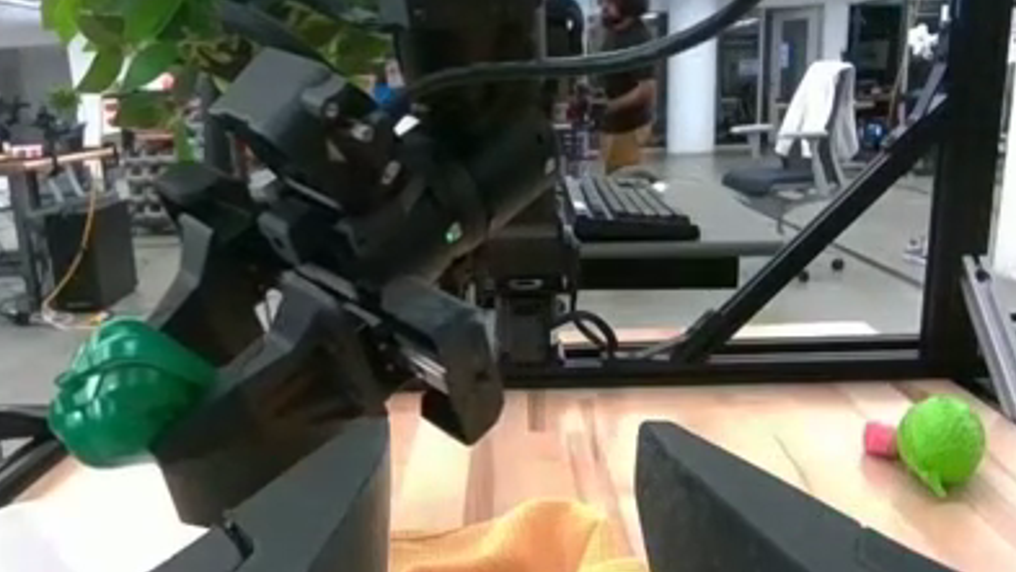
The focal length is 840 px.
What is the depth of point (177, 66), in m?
0.397
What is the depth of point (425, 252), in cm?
30.4
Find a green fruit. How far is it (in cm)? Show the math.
Pixel: (939, 430)
Endpoints: (911, 473), (972, 412)
Size in pixels = √((972 - 911)² + (473 - 412)²) = 86 px
Actual size ≈ 5.6 cm
Depth = focal length · actual size / size in pixels = 840 · 5.6 / 86 = 54.7 cm
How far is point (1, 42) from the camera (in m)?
4.882
